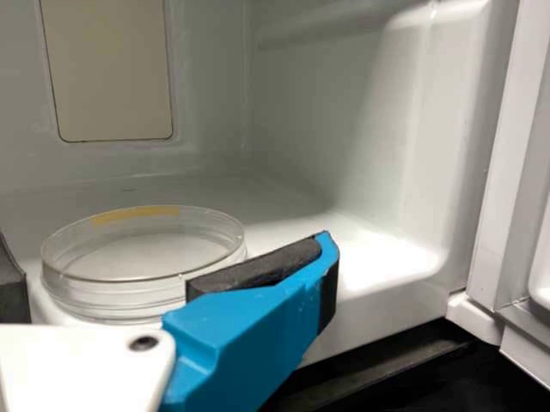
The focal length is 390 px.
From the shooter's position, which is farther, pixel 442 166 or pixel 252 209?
pixel 252 209

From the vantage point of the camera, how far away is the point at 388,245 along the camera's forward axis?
0.741ft

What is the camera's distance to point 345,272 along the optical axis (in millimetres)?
199

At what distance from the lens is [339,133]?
272mm

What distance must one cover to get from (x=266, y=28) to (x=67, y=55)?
172 mm

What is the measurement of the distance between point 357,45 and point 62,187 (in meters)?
0.276

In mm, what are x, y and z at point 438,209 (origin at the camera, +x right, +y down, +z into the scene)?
(87, 4, 202)

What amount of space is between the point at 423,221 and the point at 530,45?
0.310 ft

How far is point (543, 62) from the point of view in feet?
0.499

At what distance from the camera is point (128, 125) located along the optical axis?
14.36 inches

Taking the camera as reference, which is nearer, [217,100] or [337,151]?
[337,151]

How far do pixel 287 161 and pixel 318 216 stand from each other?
0.090 metres

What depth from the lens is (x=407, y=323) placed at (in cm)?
20.6

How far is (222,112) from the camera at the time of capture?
1.292 feet

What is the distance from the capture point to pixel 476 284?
205 millimetres

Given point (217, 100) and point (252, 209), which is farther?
point (217, 100)

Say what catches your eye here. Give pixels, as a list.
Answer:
- petri dish (141, 249)

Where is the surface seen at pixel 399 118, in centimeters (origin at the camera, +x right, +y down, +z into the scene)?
(7.0, -4.7, 21.5)
